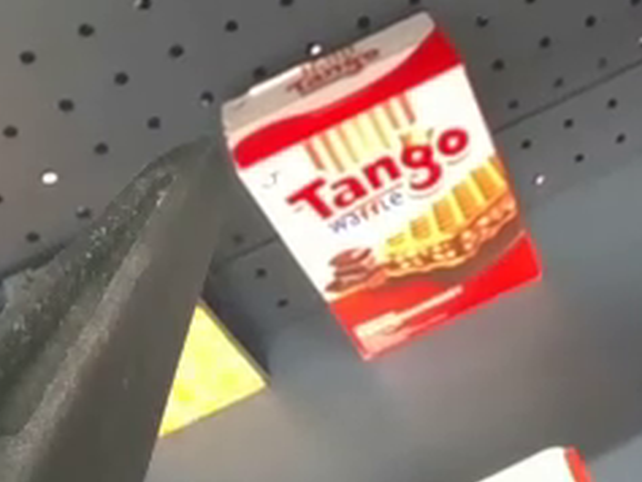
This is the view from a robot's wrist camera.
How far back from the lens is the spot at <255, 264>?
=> About 17.6in.
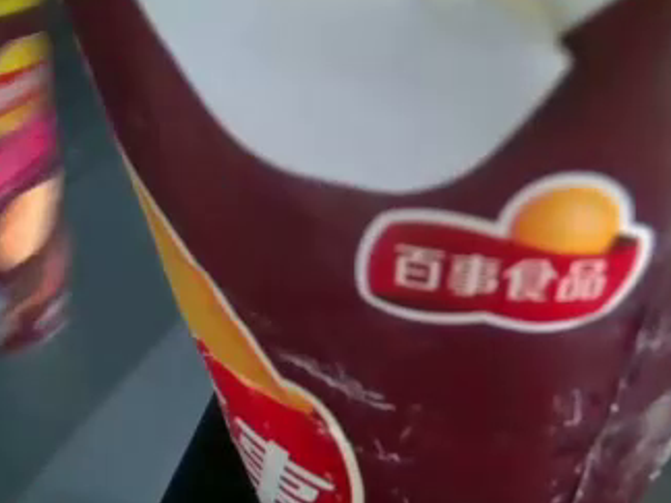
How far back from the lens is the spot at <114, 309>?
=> About 17.6in.
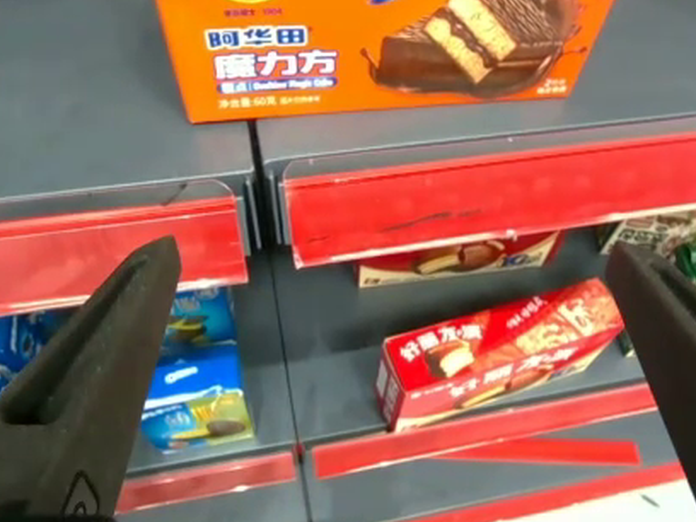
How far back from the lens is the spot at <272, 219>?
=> About 10.4in.
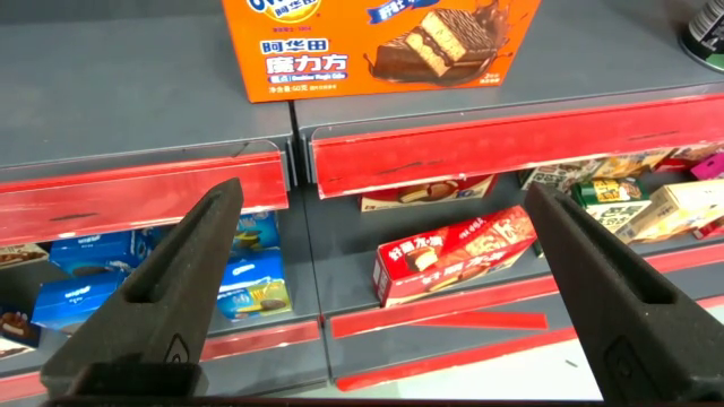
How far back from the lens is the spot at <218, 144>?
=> About 9.2in.
